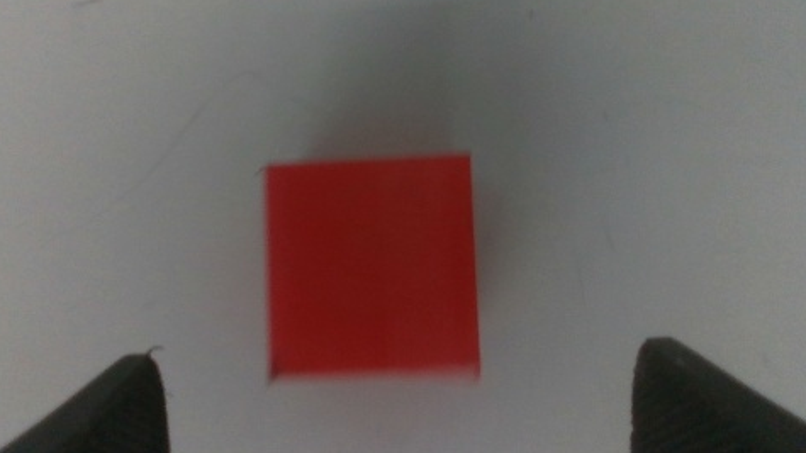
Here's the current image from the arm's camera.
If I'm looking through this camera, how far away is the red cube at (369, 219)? About 182 mm
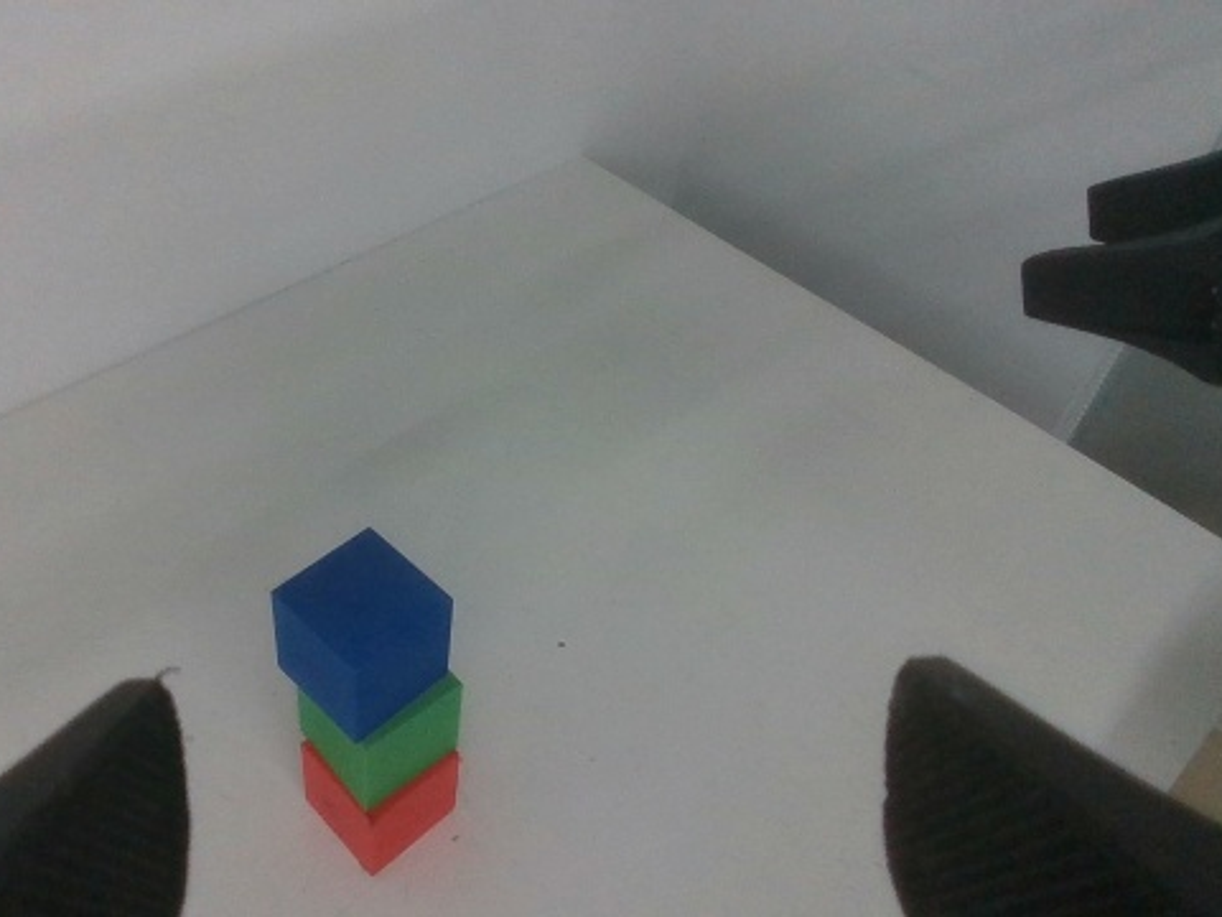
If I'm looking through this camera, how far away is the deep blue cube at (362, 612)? About 430 mm
